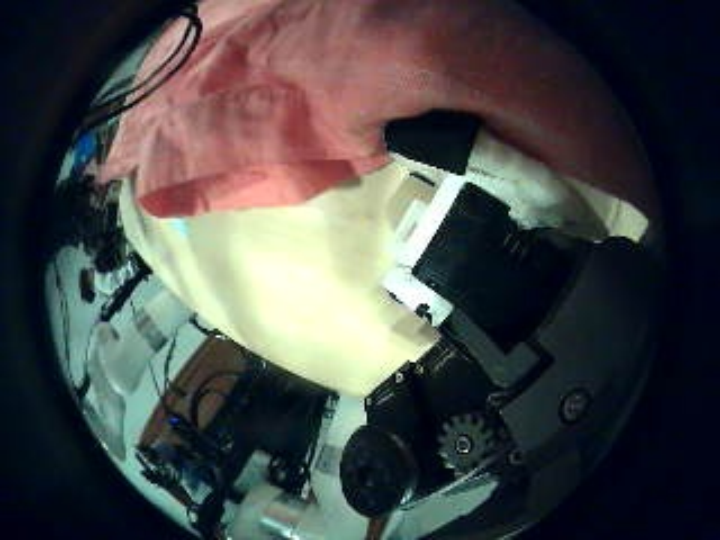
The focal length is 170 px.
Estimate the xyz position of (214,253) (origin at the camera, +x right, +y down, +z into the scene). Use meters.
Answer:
(-0.113, -0.010, 0.112)

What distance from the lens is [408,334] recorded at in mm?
102

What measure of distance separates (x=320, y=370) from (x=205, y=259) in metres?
0.17

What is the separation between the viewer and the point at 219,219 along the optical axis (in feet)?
0.30

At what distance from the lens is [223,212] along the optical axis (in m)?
0.09

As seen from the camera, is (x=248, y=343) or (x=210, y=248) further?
(x=248, y=343)

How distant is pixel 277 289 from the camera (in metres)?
0.11

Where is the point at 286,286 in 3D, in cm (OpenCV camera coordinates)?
(-4.5, 1.4, 10.7)

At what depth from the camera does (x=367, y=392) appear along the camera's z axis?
7.21 inches

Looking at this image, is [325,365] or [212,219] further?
[325,365]

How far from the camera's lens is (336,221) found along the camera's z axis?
0.241 ft

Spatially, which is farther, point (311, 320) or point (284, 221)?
point (311, 320)

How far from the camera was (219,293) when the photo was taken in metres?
0.15

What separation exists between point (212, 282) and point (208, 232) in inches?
2.52

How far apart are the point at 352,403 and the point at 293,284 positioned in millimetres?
221

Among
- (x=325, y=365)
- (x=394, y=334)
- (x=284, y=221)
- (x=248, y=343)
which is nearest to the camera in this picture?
(x=284, y=221)

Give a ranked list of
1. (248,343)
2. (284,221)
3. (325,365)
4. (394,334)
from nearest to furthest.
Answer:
(284,221)
(394,334)
(325,365)
(248,343)

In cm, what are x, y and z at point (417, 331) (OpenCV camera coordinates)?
(3.9, 4.2, 9.9)

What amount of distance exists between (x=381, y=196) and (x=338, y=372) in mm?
177

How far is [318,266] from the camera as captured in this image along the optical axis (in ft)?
0.30

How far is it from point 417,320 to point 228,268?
5.64 inches

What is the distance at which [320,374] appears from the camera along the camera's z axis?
184 millimetres

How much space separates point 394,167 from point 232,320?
226 millimetres
